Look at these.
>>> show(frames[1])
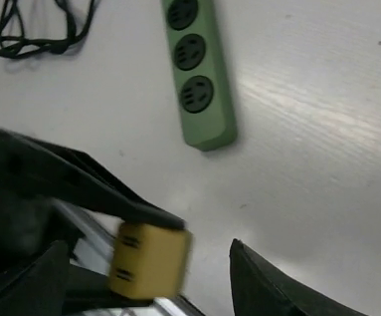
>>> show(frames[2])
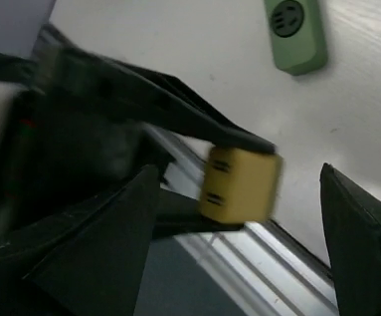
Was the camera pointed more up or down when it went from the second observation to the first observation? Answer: Up
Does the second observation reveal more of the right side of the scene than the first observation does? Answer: No
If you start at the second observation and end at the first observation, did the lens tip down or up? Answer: Up
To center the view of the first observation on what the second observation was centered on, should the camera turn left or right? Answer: Left
